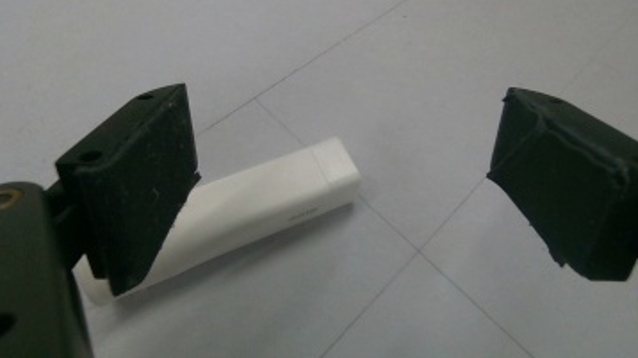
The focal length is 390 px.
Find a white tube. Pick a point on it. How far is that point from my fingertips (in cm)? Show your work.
Where the fingertips would meet: pixel (336, 127), depth ≈ 10.8 cm
White tube: pixel (278, 193), depth ≈ 12.5 cm
Ahead = object depth − fingertip depth = 12.5 − 10.8 = 1.7 cm
Right of the fingertips ≈ -1.8 cm
Down from the fingertips ≈ 2.0 cm
Distance = √(ahead² + right² + down²) = √(1.7² + (-1.8)² + 2.0²) = 3.2 cm
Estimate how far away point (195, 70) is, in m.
0.177
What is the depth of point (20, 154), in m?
0.149
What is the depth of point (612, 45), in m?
0.201
